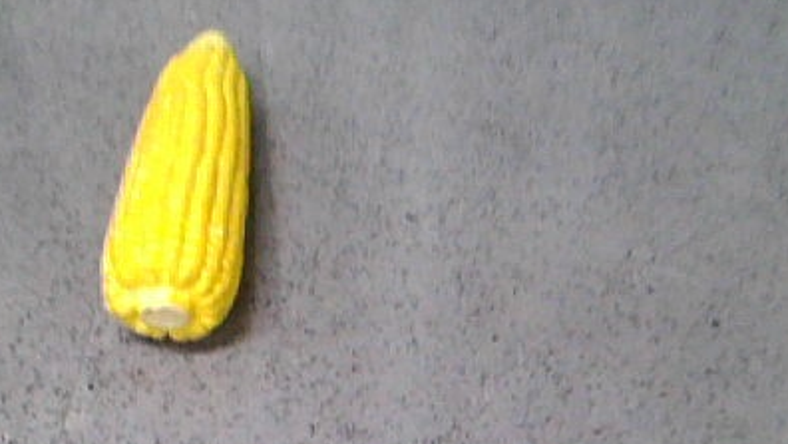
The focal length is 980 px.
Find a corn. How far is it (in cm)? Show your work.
Location: (178, 223)
Endpoints: (121, 178), (248, 190)
Apparent size = sqrt((248 - 121)^2 + (190 - 178)^2) = 128 px
Real size ≈ 4.9 cm
Depth = focal length * real size / apparent size = 980 * 4.9 / 128 = 37.5 cm
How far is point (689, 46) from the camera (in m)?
0.494
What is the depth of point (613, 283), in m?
0.388
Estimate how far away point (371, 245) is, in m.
0.406
